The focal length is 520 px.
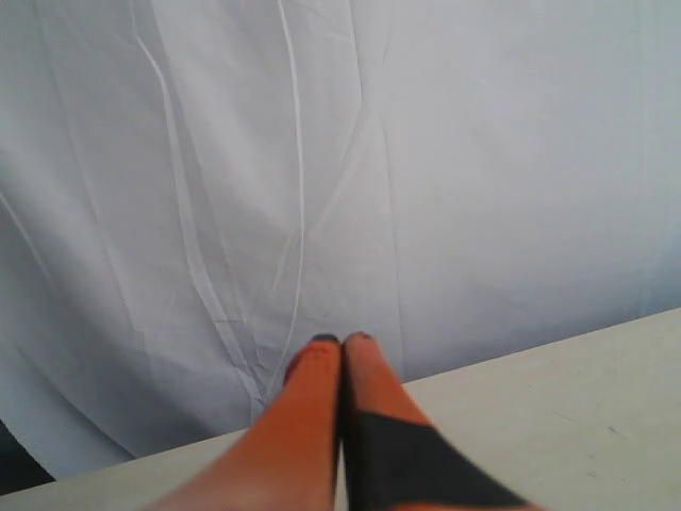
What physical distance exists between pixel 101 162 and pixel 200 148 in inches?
5.00

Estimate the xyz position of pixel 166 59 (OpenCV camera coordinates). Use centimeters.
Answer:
(-21.8, -21.8, 66.7)

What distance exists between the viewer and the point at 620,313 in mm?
996

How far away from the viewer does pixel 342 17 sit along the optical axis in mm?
699

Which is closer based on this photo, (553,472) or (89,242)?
(553,472)

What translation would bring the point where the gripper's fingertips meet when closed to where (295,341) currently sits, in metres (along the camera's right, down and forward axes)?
(-0.073, 0.146, 0.733)

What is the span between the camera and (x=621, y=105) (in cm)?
84.2

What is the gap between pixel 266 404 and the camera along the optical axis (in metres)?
0.88

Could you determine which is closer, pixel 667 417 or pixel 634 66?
pixel 667 417

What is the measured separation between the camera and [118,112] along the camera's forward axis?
0.68m

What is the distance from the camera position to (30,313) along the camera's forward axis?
0.75m

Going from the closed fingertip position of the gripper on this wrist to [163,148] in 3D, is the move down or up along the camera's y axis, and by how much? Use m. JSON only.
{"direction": "up", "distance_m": 0.143}

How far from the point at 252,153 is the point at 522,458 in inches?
20.51

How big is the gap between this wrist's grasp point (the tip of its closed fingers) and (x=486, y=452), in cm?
60.3

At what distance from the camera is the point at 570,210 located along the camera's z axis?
892 millimetres

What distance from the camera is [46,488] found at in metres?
0.66

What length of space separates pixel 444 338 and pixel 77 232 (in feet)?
1.99

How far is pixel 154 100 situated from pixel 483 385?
59.9cm

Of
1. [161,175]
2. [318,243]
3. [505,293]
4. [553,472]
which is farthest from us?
[505,293]

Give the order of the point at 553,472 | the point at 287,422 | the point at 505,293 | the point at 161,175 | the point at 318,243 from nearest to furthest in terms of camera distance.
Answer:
1. the point at 287,422
2. the point at 553,472
3. the point at 161,175
4. the point at 318,243
5. the point at 505,293

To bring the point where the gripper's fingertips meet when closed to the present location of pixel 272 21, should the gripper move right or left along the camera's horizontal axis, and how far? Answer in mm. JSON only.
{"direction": "left", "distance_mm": 87}

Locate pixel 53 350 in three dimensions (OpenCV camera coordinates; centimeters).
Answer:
(-42.0, 17.5, 77.7)

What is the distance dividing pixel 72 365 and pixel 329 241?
42.6cm

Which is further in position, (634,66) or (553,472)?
(634,66)

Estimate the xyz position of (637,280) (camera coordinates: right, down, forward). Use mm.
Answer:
(551, 90, 976)

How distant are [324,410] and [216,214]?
0.69 meters

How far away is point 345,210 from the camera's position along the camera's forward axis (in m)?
0.80
